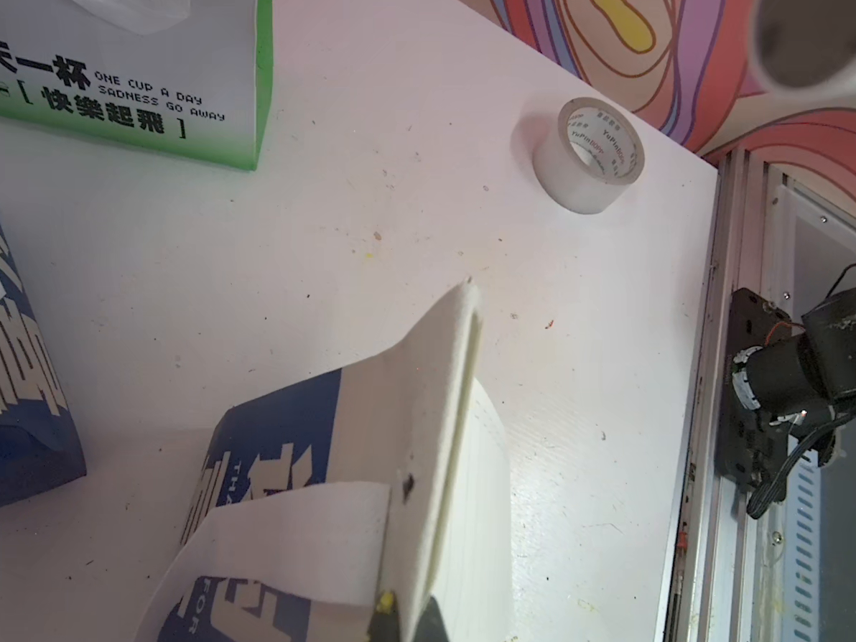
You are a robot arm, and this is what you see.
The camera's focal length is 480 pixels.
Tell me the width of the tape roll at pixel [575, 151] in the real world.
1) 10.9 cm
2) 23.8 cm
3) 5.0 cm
1
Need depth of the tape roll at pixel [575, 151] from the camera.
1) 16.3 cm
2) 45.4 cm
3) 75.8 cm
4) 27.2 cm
2
